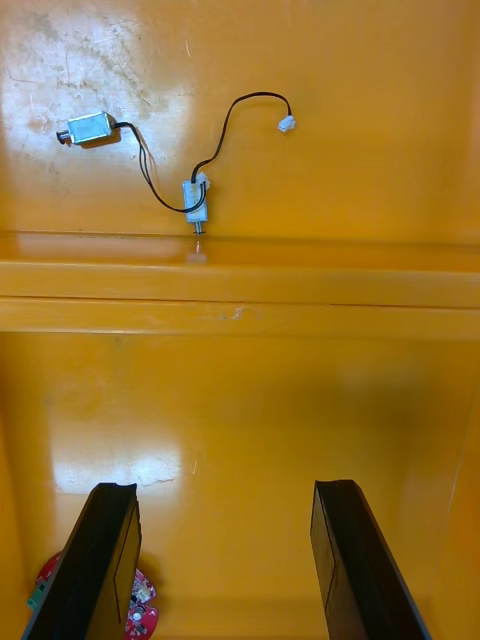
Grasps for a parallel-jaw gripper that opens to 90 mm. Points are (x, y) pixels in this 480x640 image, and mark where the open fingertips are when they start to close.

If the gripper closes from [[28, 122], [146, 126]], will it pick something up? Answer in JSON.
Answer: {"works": true}

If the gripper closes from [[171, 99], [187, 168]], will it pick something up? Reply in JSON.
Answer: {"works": false, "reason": "misses"}

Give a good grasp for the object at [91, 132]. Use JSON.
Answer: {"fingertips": [[80, 95], [93, 165]]}

